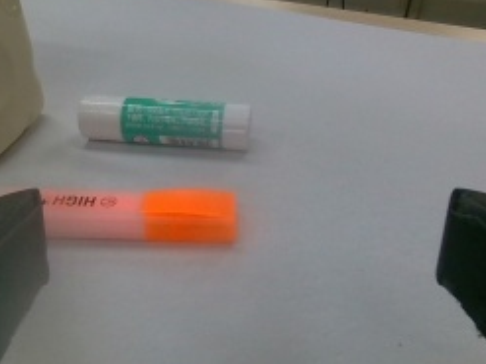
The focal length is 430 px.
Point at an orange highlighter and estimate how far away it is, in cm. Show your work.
Location: (180, 215)
Opposite edges: (138, 193), (138, 239)
Apparent size = 239 - 193 = 46 px
Physical size ~ 2.0 cm
Depth = focal length * physical size / apparent size = 430 * 2.0 / 46 = 18.7 cm
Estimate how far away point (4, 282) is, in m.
0.071
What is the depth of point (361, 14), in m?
0.483
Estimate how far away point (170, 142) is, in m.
0.240
